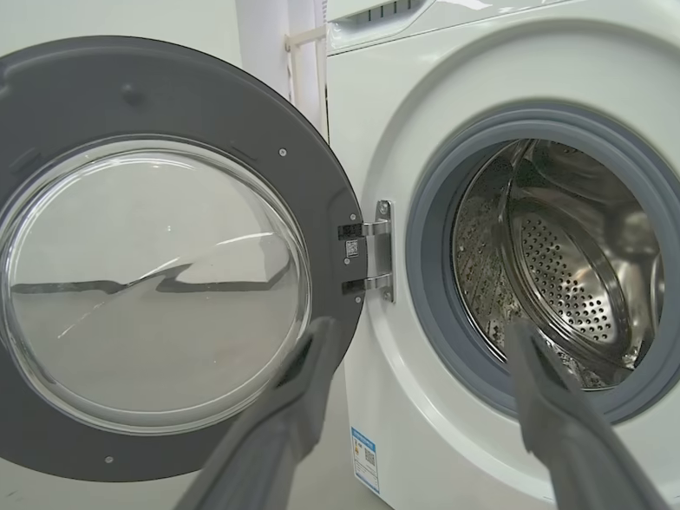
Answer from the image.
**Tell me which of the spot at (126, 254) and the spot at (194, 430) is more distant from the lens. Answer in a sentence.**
From the camera's viewpoint, the farther of the spot at (126, 254) and the spot at (194, 430) is the spot at (194, 430).

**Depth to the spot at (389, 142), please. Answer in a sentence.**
The camera sees the spot at (389, 142) at a depth of 0.514 m.

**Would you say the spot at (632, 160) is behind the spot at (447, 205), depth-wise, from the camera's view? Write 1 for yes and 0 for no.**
0

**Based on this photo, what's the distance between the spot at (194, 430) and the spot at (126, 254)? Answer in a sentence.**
The distance of the spot at (194, 430) from the spot at (126, 254) is about 0.212 m.

